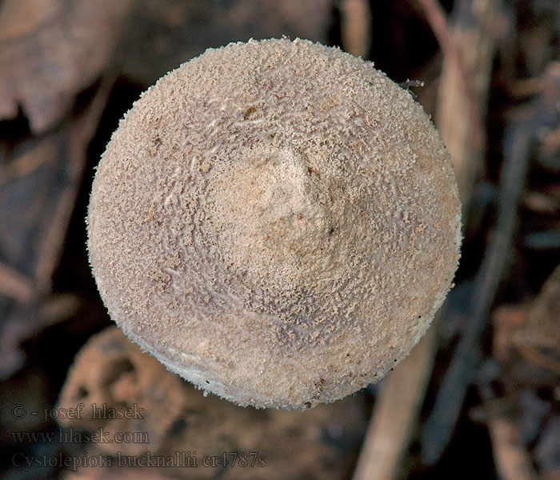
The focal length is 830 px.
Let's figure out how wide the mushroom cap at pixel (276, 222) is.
Somewhere near 1.0 inches.
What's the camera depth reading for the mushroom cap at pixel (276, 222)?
About 2.2 inches from the camera.
